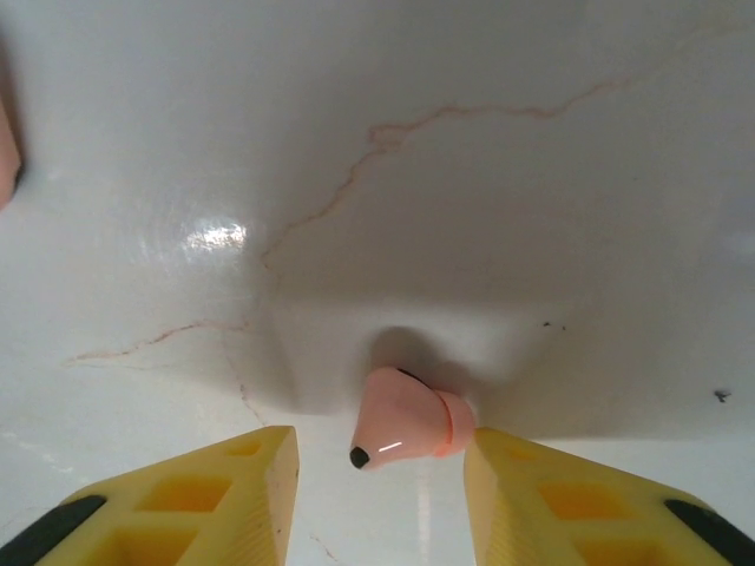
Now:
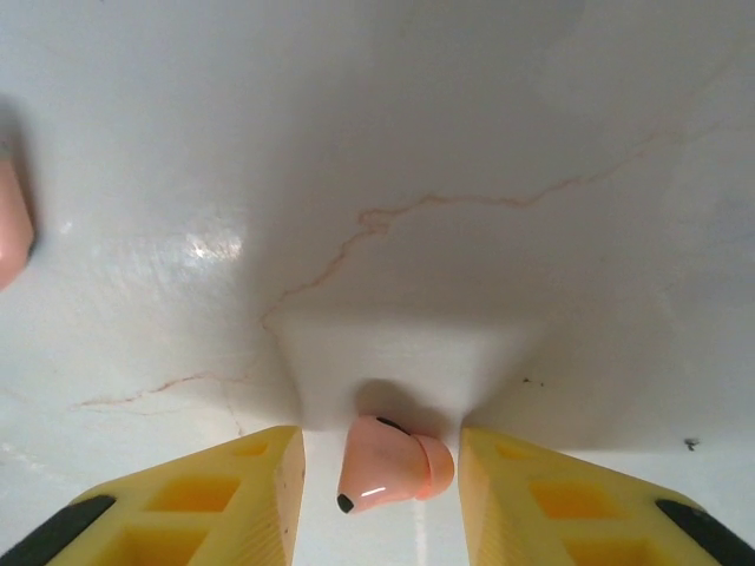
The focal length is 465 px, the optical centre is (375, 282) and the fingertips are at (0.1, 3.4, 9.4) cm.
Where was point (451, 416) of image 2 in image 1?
[474, 371]
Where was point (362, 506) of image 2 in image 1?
[377, 461]
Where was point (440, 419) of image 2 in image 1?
[463, 376]
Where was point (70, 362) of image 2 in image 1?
[63, 311]
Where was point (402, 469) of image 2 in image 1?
[422, 424]
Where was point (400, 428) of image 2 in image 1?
[421, 381]
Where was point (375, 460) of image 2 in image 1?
[394, 412]
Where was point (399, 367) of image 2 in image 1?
[419, 313]
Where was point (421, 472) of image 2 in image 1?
[442, 428]
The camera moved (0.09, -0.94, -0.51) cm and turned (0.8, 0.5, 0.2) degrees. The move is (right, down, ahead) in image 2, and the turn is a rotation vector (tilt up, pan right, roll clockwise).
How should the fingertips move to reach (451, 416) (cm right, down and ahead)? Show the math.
Same point in image 1: (474, 371)
Lens distortion: small
With the camera's turn undone = (474, 371) rotated by (-0.8, -0.5, -0.2) degrees = (470, 377)
Parallax in y = 377 − 416 = -39 px
Pixels from centre = 377 − 282 = 95 px
Depth = (focal length × move down − pixels from centre × move ahead) / parallax = (465 × (-0.94) − 95 × (-0.51)) / (-39) = (-437.1 − (-48.45)) / (-39) = -388.65 / (-39) = 10.0 cm
Right of the camera = (x − centre x) × depth / focal length = (451 − 375) × 10.0 / 465 = 1.6 cm
Down from the camera = (y − centre y) × depth / focal length = (416 − 282) × 10.0 / 465 = 2.9 cm
Offset = (right, down, depth) − fingertips = (1.6, 2.9, 10.0) − (0.1, 3.4, 9.4) = (1.5, -0.5, 0.6) cm
Between the fingers? maybe
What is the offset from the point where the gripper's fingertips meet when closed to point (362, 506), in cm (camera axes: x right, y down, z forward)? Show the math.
Same point in image 1: (377, 461)
Lens distortion: small
With the camera's turn undone = (377, 461) rotated by (-0.8, -0.5, -0.2) degrees = (374, 468)
Parallax in y = 468 − 506 = -38 px
Pixels from centre = 468 − 282 = 186 px
Depth = (focal length × move down − pixels from centre × move ahead) / parallax = (465 × (-0.94) − 186 × (-0.51)) / (-38) = (-437.1 − (-94.86)) / (-38) = -342.24 / (-38) = 9.0 cm
Right of the camera = (x − centre x) × depth / focal length = (362 − 375) × 9.0 / 465 = -0.3 cm
Down from the camera = (y − centre y) × depth / focal length = (506 − 282) × 9.0 / 465 = 4.3 cm
Offset = (right, down, depth) − fingertips = (-0.3, 4.3, 9.0) − (0.1, 3.4, 9.4) = (-0.4, 0.9, -0.4) cm
Between the fingers? yes
